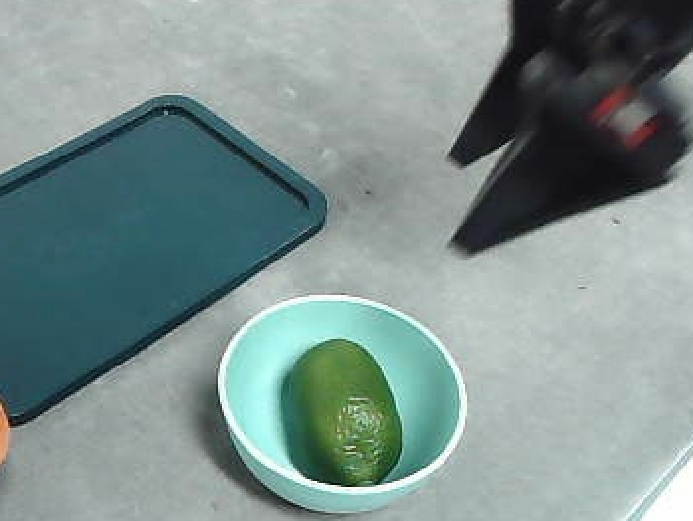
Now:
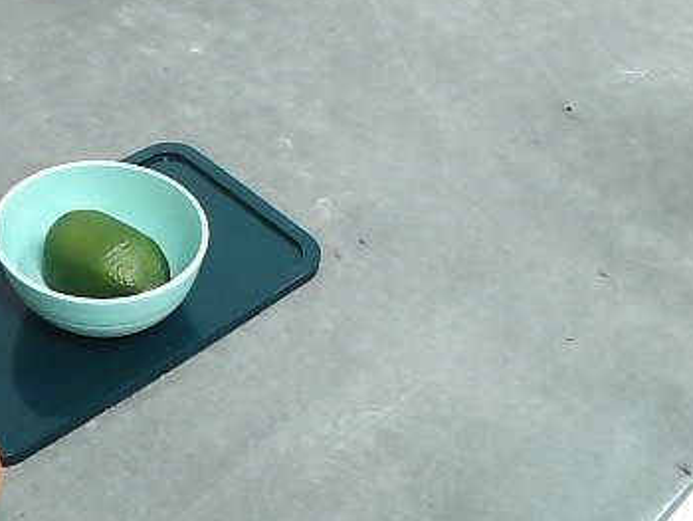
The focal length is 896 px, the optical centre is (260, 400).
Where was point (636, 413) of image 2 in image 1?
[650, 360]
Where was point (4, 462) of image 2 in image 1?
[12, 421]
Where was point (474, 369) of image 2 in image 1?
[485, 320]
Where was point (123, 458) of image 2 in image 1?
[132, 416]
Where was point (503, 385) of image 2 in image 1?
[515, 335]
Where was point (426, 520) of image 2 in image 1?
[438, 472]
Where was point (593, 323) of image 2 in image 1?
[605, 271]
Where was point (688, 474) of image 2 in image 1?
out of view
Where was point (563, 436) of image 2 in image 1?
[576, 386]
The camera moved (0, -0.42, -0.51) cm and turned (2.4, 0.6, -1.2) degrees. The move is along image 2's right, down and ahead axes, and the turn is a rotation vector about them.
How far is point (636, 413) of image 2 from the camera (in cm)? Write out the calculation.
Same point in image 1: (650, 360)
Lens distortion: small
With the camera's turn undone = (650, 360) rotated by (-2.4, -0.6, 1.2) degrees = (639, 406)
Parallax in y = 406 − 413 = -7 px, too small to triangulate
Estimated depth ≈ 53.9 cm
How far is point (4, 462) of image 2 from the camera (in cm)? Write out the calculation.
Same point in image 1: (12, 421)
Lens distortion: small
With the camera's turn undone = (12, 421) rotated by (-2.4, -0.6, 1.2) degrees = (1, 453)
Parallax in y = 453 − 462 = -9 px, too small to triangulate
Estimated depth ≈ 47.1 cm
